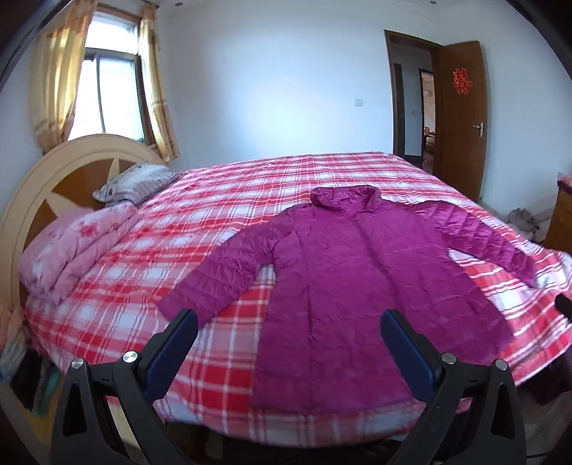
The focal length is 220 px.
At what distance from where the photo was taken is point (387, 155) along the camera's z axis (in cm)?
129.7

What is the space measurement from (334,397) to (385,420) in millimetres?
83

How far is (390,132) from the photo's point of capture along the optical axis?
7.030 ft

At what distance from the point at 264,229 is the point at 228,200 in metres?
0.344

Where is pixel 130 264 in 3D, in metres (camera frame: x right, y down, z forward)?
(-0.445, 0.052, 0.510)

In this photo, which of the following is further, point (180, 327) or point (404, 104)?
point (404, 104)

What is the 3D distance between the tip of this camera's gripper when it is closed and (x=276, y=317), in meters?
0.226

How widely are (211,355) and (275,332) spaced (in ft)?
0.354

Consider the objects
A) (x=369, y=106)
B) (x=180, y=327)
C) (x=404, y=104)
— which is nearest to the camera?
(x=180, y=327)

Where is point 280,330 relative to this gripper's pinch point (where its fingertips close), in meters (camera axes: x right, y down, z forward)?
(-0.011, 0.094, 0.190)

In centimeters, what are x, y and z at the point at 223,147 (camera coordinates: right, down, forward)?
(-70.6, -109.2, 219.0)

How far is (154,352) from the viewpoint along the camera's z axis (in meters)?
0.068

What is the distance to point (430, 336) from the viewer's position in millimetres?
261

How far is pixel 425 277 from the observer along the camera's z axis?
1.155 feet

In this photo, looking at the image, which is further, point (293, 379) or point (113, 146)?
point (113, 146)

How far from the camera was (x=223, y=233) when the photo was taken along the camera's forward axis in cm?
60.8

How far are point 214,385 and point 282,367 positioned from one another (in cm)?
10.4

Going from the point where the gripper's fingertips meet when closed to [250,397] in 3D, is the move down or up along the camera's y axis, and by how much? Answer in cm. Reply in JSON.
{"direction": "down", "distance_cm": 16.8}

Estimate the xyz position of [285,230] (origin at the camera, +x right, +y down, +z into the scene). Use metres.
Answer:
(-0.005, -0.040, 0.541)

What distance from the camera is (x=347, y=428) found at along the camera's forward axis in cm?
20.3

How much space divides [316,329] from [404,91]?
4.324m

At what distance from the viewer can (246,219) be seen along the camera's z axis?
2.209ft

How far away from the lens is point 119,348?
11.27 inches

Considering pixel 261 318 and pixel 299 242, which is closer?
pixel 261 318

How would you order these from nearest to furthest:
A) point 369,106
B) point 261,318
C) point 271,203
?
point 261,318 < point 271,203 < point 369,106

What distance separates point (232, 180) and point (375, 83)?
6.810 feet

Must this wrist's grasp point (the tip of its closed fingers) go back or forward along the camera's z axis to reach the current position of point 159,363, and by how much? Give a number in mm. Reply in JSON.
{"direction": "back", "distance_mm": 65}
